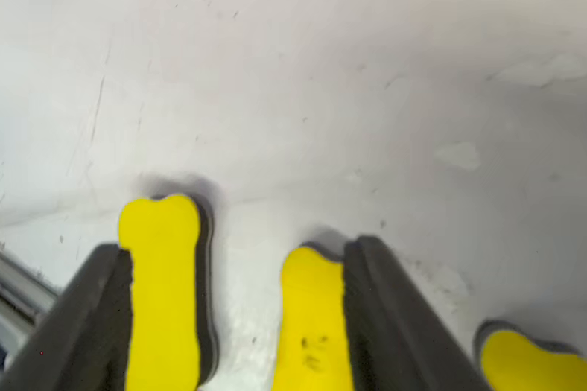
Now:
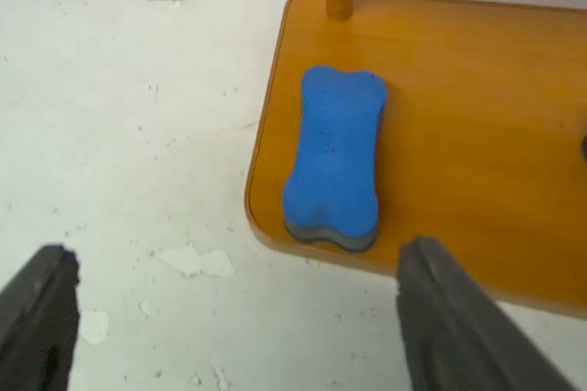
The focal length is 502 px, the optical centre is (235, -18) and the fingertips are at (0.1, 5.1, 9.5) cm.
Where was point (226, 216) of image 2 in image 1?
[554, 21]
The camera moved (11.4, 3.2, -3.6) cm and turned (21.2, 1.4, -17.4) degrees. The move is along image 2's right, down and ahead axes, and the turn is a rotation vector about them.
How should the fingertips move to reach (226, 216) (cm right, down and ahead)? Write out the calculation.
In image 1: (554, 21)
Lens distortion: small
Without the rotation = (554, 21) rotated by (-21.2, -1.4, 17.4) degrees = (522, 328)
Shift in x = 522 - 226 = 296 px
Pixels from centre = 522 - 235 = 287 px
Depth = (focal length * move right - pixels from centre * move ahead) / shift = (502 * 11.4 - 287 * (-3.6)) / 296 = (5722.8 - (-1033.2)) / 296 = 6756 / 296 = 22.8 cm
Right of the camera ≈ -0.4 cm
Down from the camera ≈ 9.9 cm
From the fingertips = (right, down, depth) - fingertips = (-0.4, 9.9, 22.8) - (0.1, 5.1, 9.5) = (-0.5, 4.8, 13.3) cm
Between the fingers? no
